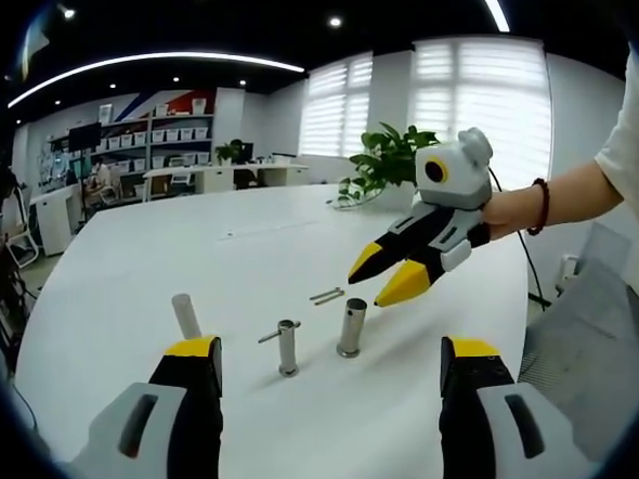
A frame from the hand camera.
How far off is the spot at (391, 91) from whoever took this picture? In m, please. Return JSON.
=> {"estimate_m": 2.47}
What's the range from the camera to the spot at (244, 280)? In m, please. Return JSON.
=> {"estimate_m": 0.34}
In this image, which is closer: the spot at (151, 151) or the spot at (168, 321)? Return JSON.
=> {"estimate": "spot at (168, 321)"}
Which would the camera see as farther away: the spot at (284, 151) or the spot at (183, 391)? Return JSON.
=> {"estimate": "spot at (284, 151)"}
Depth estimate for the spot at (140, 152), please. In m, please. Return JSON.
=> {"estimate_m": 3.59}
